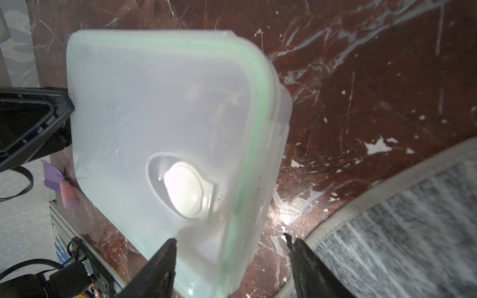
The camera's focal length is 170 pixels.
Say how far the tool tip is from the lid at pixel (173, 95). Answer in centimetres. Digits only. 8.4
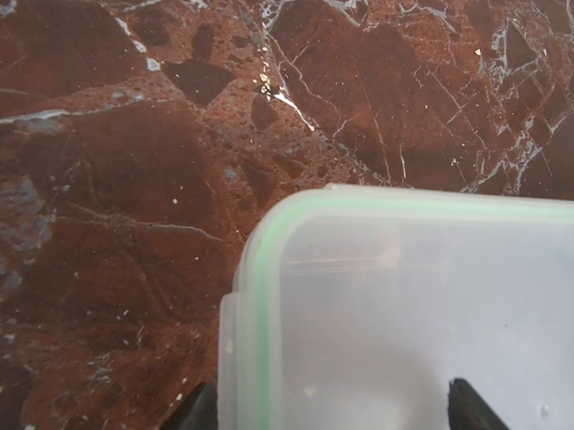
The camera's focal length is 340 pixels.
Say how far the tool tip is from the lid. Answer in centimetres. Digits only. 3.4
